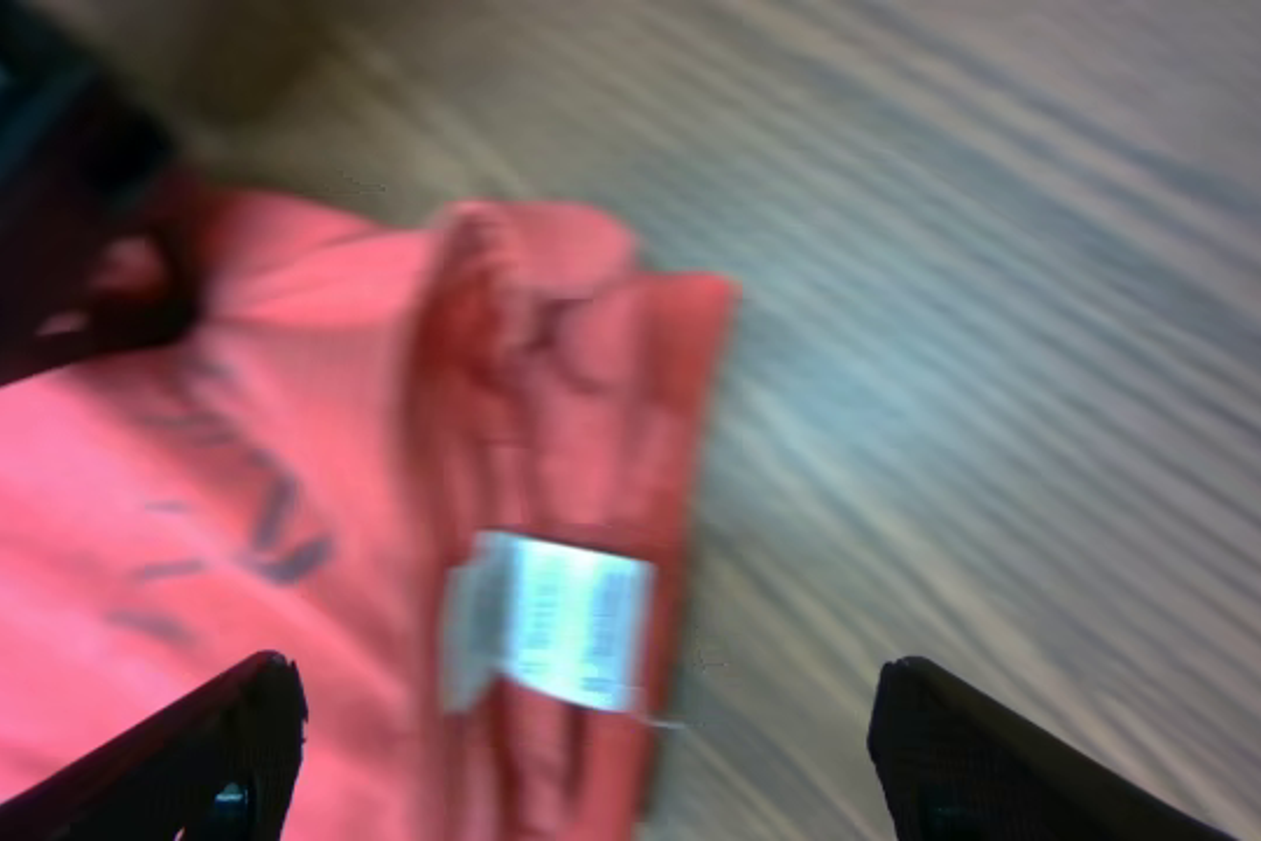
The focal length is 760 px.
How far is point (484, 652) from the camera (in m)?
0.197
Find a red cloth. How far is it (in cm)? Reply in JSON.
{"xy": [206, 501], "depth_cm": 18.6}
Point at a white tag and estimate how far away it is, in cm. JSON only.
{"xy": [580, 592], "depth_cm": 19.5}
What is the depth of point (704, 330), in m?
0.210
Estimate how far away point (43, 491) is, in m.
0.195
